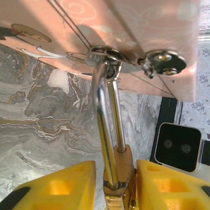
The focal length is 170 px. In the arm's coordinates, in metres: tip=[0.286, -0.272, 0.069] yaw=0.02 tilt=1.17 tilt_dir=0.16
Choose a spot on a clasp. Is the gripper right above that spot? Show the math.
Clasp: pixel (106, 53)
Where the gripper would land: (39, 147)
Error right in the image ≈ -0.015 m (measured parallel to the ground, though from here the point appears right of the landing spot)
Error up in the image ≈ 0.060 m
Image right, in the arm's axes = (cos(yaw), sin(yaw)) = (cos(0.02), sin(0.02)) = (1.000, 0.020)
Image up, in the arm's axes = (-sin(yaw), cos(yaw)) = (-0.020, 1.000)
Move = error right × image right + error up × image up = -0.015 × (1.000, 0.020) + 0.060 × (-0.020, 1.000) = (-0.016, 0.060) m
Goal = tip + move = (0.286, -0.272) + (-0.016, 0.060) = (0.270, -0.212) m
Length of the move = √((-0.016)² + 0.060²) = 0.062 m
Lined up (within 0.02 m)? 0.062 ≥ 0.02, so no
